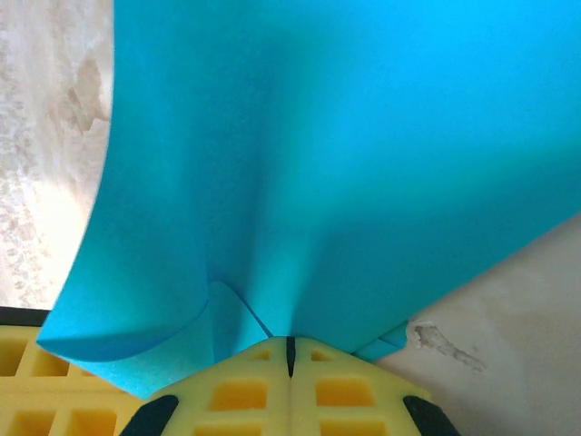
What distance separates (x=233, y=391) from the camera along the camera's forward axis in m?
0.071

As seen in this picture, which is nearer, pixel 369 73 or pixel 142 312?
pixel 369 73

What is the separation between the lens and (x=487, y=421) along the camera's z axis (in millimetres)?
64

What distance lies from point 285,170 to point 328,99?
0.062 ft

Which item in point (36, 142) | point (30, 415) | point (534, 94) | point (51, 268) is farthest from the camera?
point (51, 268)

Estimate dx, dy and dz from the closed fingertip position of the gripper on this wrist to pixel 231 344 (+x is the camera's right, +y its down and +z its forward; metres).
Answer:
(-0.018, 0.000, 0.010)

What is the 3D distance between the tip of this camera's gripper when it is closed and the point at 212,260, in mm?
34

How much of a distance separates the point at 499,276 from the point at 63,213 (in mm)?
233

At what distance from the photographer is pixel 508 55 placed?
0.054 metres

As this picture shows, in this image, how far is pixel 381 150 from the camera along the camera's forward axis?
6.9cm

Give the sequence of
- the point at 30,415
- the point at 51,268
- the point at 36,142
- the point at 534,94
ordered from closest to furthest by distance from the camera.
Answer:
1. the point at 534,94
2. the point at 30,415
3. the point at 36,142
4. the point at 51,268

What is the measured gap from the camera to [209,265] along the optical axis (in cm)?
10.1

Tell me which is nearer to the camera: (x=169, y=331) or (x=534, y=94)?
(x=534, y=94)

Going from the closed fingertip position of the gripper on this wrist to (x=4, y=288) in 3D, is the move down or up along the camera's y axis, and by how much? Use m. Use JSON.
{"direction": "down", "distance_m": 0.054}

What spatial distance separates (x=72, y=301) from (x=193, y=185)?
39 mm

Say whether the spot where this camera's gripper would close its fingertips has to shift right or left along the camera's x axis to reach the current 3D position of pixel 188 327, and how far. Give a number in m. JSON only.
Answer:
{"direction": "left", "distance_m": 0.028}

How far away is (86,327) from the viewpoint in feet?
0.265

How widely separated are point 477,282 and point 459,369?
0.058 ft

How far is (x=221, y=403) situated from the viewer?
7.1 centimetres

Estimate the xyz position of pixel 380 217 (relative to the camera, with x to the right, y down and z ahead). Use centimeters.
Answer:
(1.8, -0.1, 7.2)

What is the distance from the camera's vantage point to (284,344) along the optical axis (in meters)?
0.084

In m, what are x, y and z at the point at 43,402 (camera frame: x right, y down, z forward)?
(-0.058, 0.042, 0.082)

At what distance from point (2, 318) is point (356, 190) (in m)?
0.097

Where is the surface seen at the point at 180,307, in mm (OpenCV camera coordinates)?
(-29, 23, 95)

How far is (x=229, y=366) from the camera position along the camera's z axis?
0.074 meters

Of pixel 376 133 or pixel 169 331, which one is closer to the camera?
pixel 376 133

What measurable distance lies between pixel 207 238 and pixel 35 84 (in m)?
0.172
